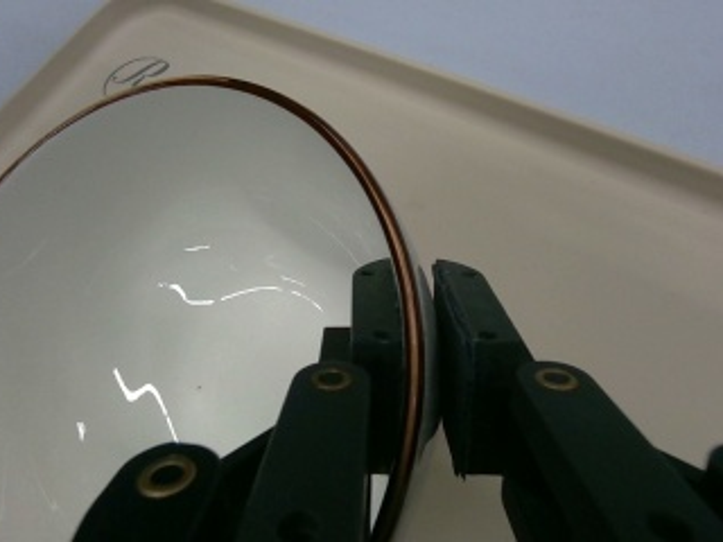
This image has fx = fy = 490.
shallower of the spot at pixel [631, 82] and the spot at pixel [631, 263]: The spot at pixel [631, 263]
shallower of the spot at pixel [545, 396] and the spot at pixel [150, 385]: The spot at pixel [545, 396]
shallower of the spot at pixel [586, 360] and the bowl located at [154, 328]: The spot at pixel [586, 360]
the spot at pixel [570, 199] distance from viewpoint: 16.1 cm
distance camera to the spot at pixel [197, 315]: 16.6 cm
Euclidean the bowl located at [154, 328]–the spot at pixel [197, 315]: 1.5 cm
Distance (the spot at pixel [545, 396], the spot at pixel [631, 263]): 10.2 cm
